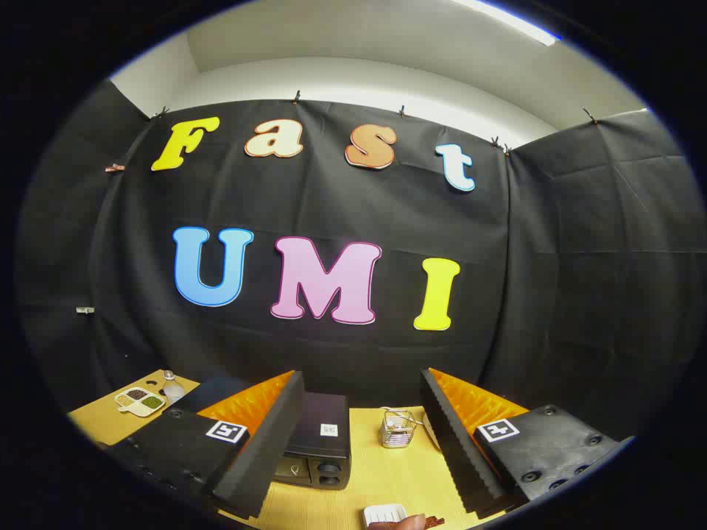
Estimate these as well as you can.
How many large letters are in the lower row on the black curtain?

Three letters

which is deeper pixel [523, 179] or pixel [228, 285]

pixel [523, 179]

Can you tell if pixel [442, 174] is closer to the camera than pixel [185, 216]? Reply YES or NO.

NO

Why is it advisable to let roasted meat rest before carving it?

Resting allows the juices to redistribute, so that less liquid is lost when the meat is cut.

Pixel [434, 262] is how far from the camera? (in meters)

approx. 0.855 m

Need to know the nearer one: pixel [515, 120] or the toaster oven at [319, 449].

the toaster oven at [319, 449]

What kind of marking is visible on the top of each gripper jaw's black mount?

Each mount bears a square black-and-white fiducial marker.

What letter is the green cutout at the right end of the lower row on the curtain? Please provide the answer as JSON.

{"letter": "I", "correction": "The cutout at the right end of the lower row is yellow, not green."}

